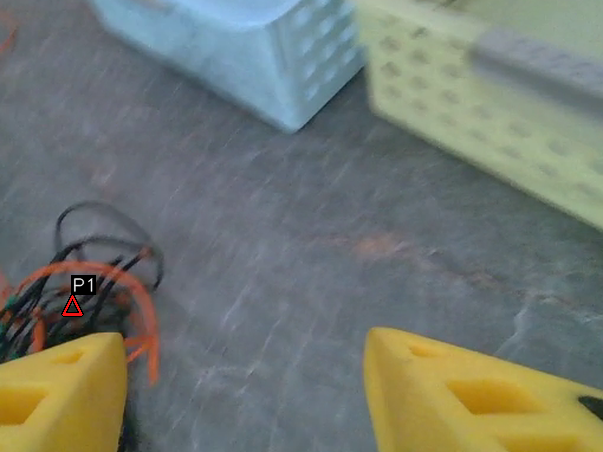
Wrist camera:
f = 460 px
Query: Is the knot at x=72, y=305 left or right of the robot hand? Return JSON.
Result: {"answer": "left"}
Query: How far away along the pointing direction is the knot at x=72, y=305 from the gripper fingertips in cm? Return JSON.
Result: {"answer_cm": 9.8}
